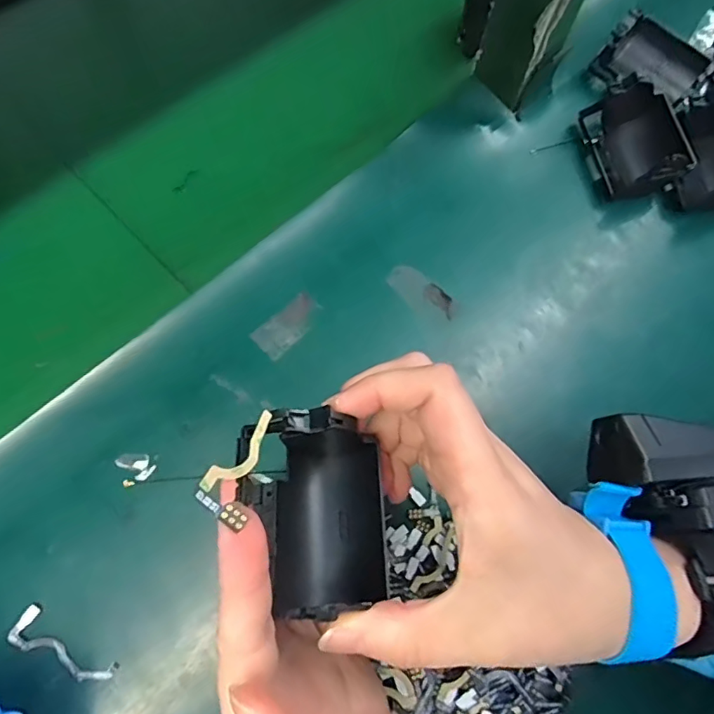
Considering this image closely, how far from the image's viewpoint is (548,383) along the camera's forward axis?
315 millimetres

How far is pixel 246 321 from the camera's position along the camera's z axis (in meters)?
0.307

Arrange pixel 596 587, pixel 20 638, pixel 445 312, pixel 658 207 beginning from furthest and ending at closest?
pixel 658 207
pixel 445 312
pixel 20 638
pixel 596 587

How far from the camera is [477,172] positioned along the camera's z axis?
35.6cm

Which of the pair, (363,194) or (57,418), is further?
(363,194)

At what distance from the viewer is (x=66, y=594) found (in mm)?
254

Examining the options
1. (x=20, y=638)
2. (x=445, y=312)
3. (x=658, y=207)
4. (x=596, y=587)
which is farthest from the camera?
(x=658, y=207)

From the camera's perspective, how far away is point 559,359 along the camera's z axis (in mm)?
319

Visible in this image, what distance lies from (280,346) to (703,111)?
33.5 centimetres

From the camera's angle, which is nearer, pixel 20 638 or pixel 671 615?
pixel 671 615

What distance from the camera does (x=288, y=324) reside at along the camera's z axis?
0.309 meters

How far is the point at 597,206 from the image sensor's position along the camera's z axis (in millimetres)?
361

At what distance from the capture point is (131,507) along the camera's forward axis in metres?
0.271

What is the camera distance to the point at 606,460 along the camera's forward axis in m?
0.217

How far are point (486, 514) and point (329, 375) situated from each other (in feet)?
0.504

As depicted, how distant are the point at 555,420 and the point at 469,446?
0.158 m

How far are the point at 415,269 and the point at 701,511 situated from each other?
0.199 m

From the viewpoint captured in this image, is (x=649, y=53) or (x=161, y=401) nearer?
(x=161, y=401)

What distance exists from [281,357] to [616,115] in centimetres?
29.3

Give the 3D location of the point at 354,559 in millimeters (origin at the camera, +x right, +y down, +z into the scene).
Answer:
(-1, 80, 200)

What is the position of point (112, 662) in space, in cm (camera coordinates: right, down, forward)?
(-11.9, 14.9, 24.7)

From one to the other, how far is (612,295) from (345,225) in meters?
0.180

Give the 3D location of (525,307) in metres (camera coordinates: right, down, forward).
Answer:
(0.107, -0.032, 0.327)
